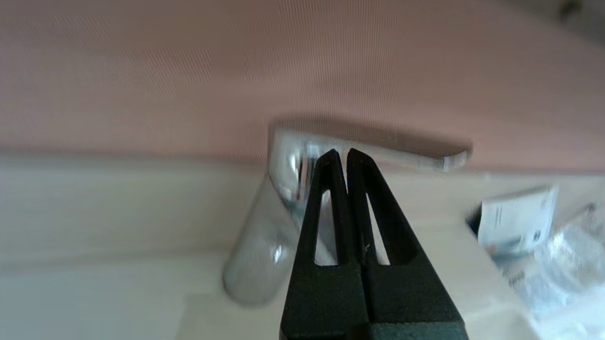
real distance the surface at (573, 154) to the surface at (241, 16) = 0.45 metres
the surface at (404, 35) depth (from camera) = 0.23 metres
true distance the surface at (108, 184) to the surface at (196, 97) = 0.09 metres
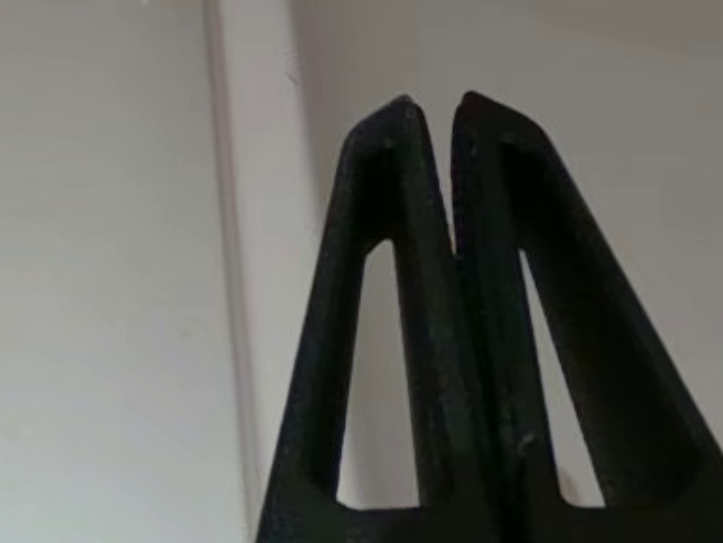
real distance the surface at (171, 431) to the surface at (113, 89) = 0.11 metres
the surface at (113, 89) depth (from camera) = 0.34 metres
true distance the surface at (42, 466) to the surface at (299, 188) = 0.10 metres
